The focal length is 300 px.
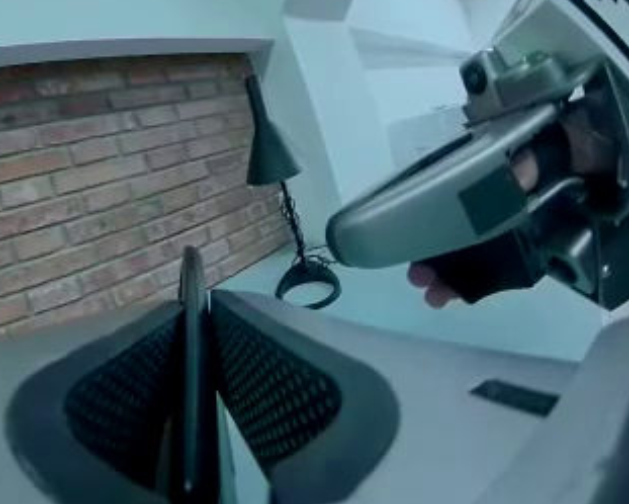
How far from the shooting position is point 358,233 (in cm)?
12.2

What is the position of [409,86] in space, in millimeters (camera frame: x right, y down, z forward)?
(737, -1089, 2014)

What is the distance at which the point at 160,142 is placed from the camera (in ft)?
2.160

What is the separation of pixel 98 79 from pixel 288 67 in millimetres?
564

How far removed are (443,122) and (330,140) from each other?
69.8 cm

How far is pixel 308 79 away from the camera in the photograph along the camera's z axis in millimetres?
824

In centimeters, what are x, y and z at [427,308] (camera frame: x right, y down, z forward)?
(19.4, 10.1, 57.0)

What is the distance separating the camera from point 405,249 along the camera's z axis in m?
0.123

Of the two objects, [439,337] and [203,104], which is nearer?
[439,337]

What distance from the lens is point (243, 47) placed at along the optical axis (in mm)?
755

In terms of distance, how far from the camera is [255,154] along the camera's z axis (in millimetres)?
594

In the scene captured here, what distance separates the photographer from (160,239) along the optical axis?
2.255ft

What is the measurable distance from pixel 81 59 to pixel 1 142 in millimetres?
284

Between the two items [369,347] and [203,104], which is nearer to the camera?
[369,347]

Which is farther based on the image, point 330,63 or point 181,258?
point 330,63

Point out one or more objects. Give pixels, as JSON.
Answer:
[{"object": "calculator", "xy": [193, 389]}]

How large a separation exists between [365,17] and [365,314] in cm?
138.0

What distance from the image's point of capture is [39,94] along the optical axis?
401mm
